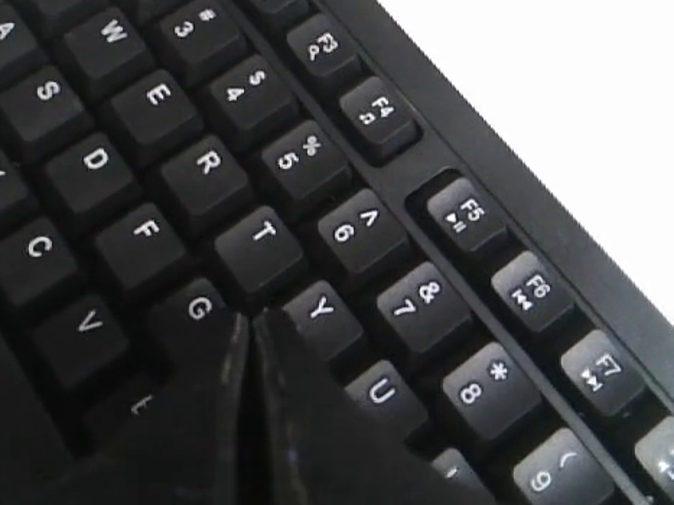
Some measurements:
How big a vertical shift, in the tool frame, aims the gripper at the keyboard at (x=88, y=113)?
A) up: 38 millimetres
B) down: 38 millimetres
A
Find the left/right offset of the keyboard relative to the tips of the gripper.
A) right: 33 millimetres
B) left: 33 millimetres
B
How far must you still advance to be level with the keyboard?
A) 79 millimetres
B) 48 millimetres
B
